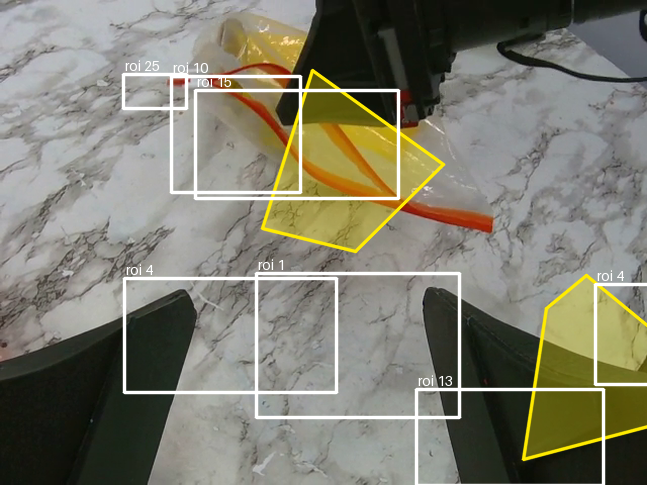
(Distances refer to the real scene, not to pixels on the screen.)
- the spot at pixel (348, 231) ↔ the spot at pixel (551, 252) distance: 8.1 inches
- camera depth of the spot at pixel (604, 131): 18.1 inches
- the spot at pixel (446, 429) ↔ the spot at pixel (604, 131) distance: 15.4 inches
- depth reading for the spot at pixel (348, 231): 14.7 inches
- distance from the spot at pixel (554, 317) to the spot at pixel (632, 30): 16.1 inches
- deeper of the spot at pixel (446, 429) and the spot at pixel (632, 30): the spot at pixel (632, 30)
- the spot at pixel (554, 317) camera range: 14.4 inches
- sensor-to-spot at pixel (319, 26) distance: 7.5 inches
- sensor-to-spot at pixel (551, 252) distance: 15.4 inches
